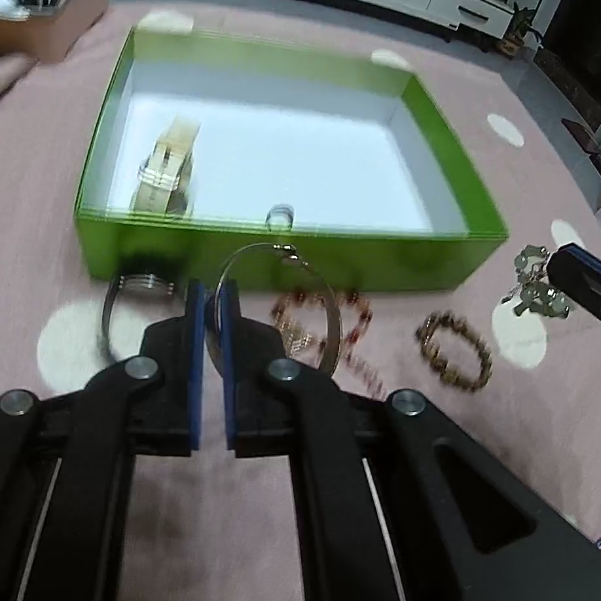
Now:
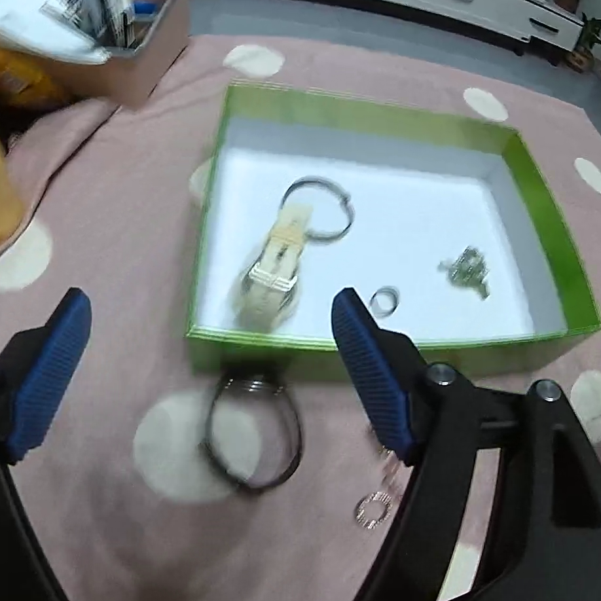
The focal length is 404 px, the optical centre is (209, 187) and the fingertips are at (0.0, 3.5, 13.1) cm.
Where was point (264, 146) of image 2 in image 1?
[167, 86]
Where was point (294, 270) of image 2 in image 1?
[179, 170]
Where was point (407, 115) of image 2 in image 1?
[304, 57]
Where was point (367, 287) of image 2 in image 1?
[263, 205]
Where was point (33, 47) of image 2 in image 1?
out of view
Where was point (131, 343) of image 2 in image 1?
[36, 257]
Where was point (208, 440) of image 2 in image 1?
[106, 342]
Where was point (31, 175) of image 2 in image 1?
out of view
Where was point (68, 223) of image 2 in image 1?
out of view
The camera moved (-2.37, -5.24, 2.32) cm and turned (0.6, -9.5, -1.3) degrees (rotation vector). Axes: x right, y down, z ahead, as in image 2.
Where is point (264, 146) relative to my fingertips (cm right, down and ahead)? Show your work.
Match in image 1: (167, 86)
Lens distortion: small
Corrected for the turn = (167, 86) rotated by (-0.6, 9.5, 1.3) degrees = (236, 91)
Shift in y = 91 - 146 = -55 px
Pixels from centre = 91 - 187 = -96 px
Depth = (focal length × move down - pixels from centre × move ahead) / shift = (404 × (-5.24) - (-96) × 2.32) / (-55) = (-2116.96 - (-222.72)) / (-55) = -1894.24 / (-55) = 34.4 cm
Right of the camera = (x - centre x) × depth / focal length = (264 - 209) × 34.4 / 404 = 4.7 cm
Down from the camera = (y - centre y) × depth / focal length = (146 - 187) × 34.4 / 404 = -3.5 cm
From the fingertips = (right, down, depth) - fingertips = (4.7, -3.5, 34.4) - (0.0, 3.5, 13.1) = (4.7, -7.0, 21.3) cm
Between the fingers? no
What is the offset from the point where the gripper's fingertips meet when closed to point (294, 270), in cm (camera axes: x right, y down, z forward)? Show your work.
Match in image 1: (179, 170)
Lens distortion: small
Corrected for the turn = (179, 170) rotated by (-0.6, 9.5, 1.3) degrees = (246, 174)
Shift in y = 174 - 270 = -96 px
Pixels from centre = 174 - 187 = -13 px
Depth = (focal length × move down - pixels from centre × move ahead) / shift = (404 × (-5.24) - (-13) × 2.32) / (-96) = (-2116.96 - (-30.16)) / (-96) = -2086.8 / (-96) = 21.7 cm
Right of the camera ≈ 4.8 cm
Down from the camera ≈ 4.6 cm
From the fingertips = (right, down, depth) - fingertips = (4.8, 4.6, 21.7) - (0.0, 3.5, 13.1) = (4.8, 1.1, 8.6) cm
Between the fingers? no
